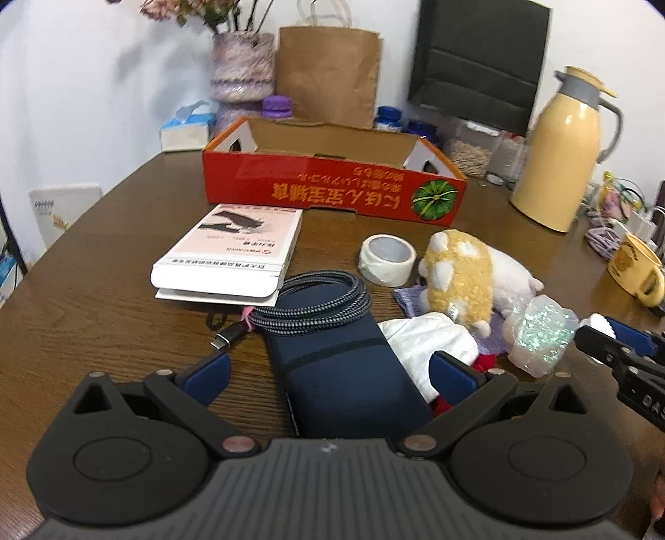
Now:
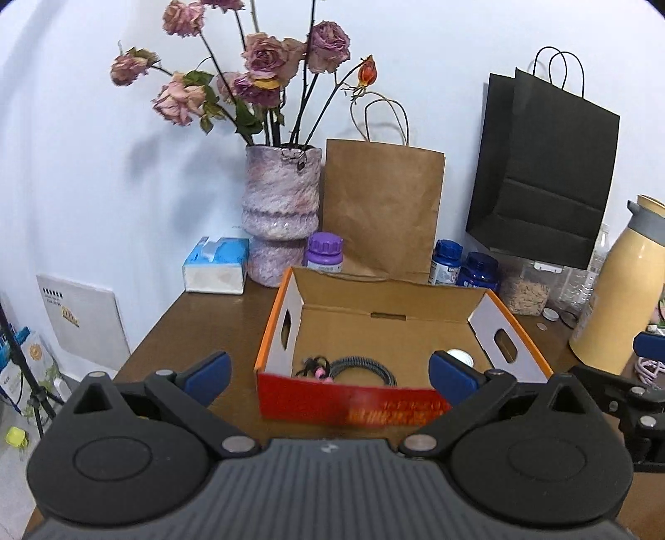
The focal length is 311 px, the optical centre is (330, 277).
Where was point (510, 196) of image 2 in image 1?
[437, 63]
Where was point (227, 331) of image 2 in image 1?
[191, 167]
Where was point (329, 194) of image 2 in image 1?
[282, 69]
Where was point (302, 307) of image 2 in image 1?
[255, 150]
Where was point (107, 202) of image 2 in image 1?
[96, 106]
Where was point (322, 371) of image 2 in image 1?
hidden
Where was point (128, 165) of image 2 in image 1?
[115, 71]
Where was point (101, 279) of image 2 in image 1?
[89, 177]
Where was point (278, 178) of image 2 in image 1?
[236, 54]
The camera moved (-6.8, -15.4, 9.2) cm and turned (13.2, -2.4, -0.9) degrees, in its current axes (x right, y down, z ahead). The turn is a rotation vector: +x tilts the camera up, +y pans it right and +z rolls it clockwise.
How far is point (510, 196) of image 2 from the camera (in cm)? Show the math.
In image 1: (437, 63)
Lens distortion: too large to triangulate
Estimated depth ≈ 43.9 cm
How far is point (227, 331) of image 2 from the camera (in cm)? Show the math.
In image 1: (191, 167)
Lens distortion: too large to triangulate
Estimated depth ≈ 41.3 cm
